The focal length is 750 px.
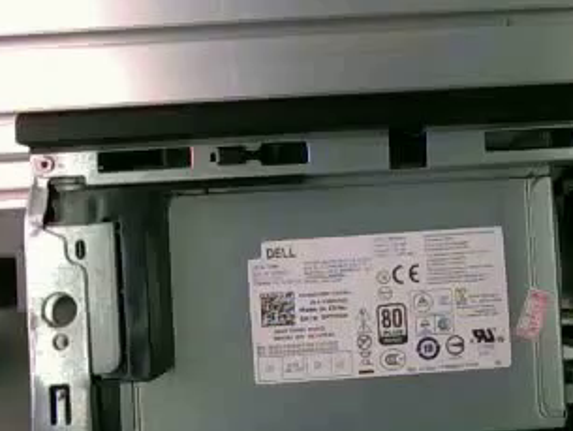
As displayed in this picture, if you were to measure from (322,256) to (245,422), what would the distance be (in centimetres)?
5.4

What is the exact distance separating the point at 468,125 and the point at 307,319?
74 millimetres

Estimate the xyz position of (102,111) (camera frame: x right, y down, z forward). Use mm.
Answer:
(-52, -29, 218)

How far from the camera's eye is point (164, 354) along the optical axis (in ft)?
0.731

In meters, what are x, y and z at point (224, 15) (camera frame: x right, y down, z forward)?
(-0.031, -0.102, 0.387)

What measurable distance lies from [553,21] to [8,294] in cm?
30.3

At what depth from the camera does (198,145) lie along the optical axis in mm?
218

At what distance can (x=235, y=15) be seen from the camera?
38.7 cm

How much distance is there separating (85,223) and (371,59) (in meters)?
0.209

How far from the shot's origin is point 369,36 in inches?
15.02

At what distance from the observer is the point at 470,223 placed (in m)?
0.220

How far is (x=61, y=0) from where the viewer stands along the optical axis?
394 millimetres

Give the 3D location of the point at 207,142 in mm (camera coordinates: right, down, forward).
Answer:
(-22, -21, 218)

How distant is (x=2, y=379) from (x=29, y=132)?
0.691 feet

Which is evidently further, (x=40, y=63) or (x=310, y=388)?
(x=40, y=63)

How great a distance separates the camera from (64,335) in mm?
215

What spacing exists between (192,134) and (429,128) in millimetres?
68

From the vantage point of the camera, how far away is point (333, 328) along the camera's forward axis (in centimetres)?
22.3

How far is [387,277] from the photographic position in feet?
0.728

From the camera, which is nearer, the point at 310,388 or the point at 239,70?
the point at 310,388
